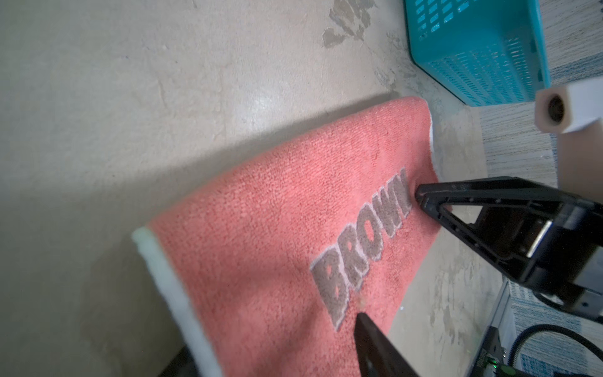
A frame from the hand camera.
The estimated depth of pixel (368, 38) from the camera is 0.212m.
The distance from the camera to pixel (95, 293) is 0.076m.
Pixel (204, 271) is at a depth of 0.074m.
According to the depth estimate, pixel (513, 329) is 0.495m from the camera.
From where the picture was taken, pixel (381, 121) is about 0.172m away.
